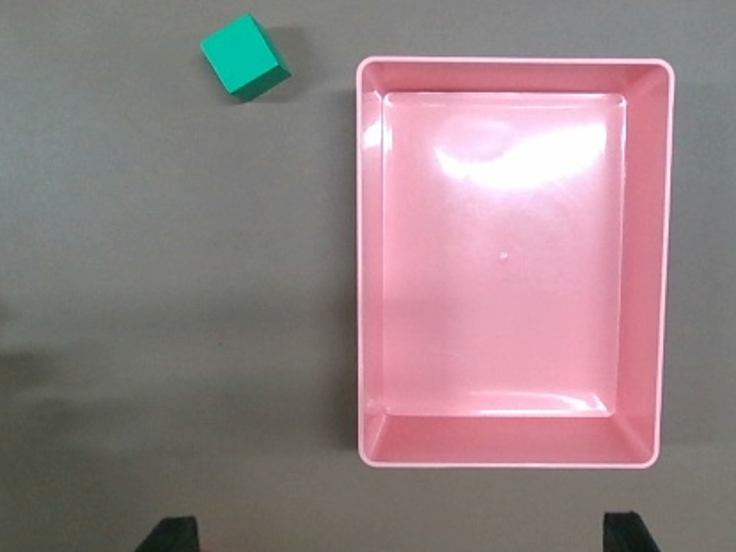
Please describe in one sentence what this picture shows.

The picture shows an empty pink rectangular bin on a grey surface, with a green block to its upper left and two dark gripper tips at the bottom edge.

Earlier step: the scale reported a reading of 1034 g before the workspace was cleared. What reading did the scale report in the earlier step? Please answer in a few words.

1034 g

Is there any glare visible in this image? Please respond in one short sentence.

Yes, bright glare reflects off the glossy surface on the right side of the image.

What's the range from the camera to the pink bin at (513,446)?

58.4cm from the camera.

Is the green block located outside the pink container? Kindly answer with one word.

Yes

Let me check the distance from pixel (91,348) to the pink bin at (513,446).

Close to 40.8cm.

